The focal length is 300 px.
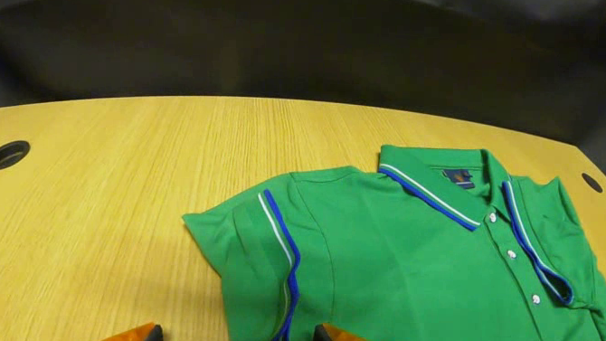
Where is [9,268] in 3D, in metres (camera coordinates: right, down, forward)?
(-0.193, 0.073, 0.107)

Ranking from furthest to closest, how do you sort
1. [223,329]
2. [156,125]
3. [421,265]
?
[156,125] → [421,265] → [223,329]

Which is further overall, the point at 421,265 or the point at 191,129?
the point at 191,129

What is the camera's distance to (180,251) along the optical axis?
0.16 m

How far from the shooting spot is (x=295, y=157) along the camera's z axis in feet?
0.82

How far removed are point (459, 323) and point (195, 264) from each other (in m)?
0.18

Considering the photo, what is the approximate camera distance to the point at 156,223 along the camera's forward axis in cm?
17.2

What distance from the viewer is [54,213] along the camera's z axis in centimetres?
15.7

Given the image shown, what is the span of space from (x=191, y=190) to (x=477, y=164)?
29.4 centimetres

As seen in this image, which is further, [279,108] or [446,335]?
[279,108]

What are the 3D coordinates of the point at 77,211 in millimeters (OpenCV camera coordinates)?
(-165, 32, 165)

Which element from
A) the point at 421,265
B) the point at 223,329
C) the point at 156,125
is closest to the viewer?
the point at 223,329

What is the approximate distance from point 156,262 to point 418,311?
6.49 inches

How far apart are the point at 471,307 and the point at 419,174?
0.441 ft

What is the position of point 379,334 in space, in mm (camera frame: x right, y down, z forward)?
(48, 102, 136)

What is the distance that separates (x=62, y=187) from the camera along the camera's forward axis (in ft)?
0.58

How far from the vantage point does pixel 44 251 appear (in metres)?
0.13

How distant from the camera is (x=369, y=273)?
0.542 ft

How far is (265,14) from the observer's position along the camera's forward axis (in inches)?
10.49

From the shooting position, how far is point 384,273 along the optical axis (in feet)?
0.55

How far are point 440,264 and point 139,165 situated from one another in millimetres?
251

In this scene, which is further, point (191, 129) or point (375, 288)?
point (191, 129)

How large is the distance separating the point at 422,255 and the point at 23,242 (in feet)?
0.94
